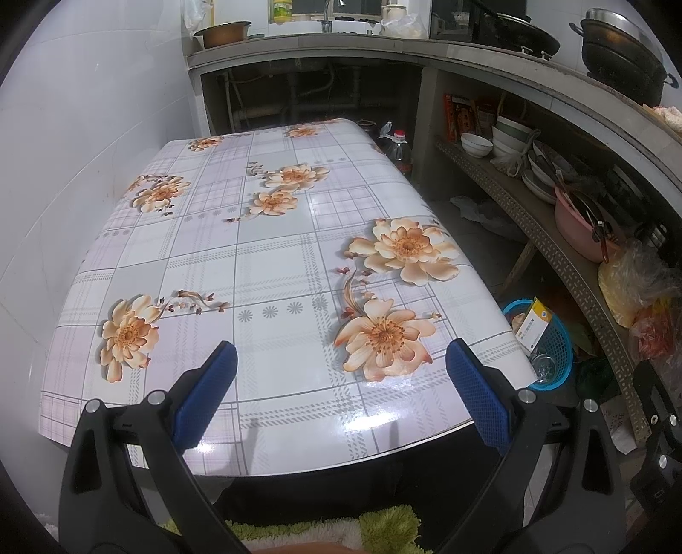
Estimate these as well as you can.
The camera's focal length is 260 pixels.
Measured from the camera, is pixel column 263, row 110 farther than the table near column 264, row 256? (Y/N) Y.
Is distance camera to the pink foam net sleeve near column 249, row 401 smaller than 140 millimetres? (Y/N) I can't answer that: there isn't a pink foam net sleeve in the photo.
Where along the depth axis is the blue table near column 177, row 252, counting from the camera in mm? I don't see the blue table anywhere in the frame.
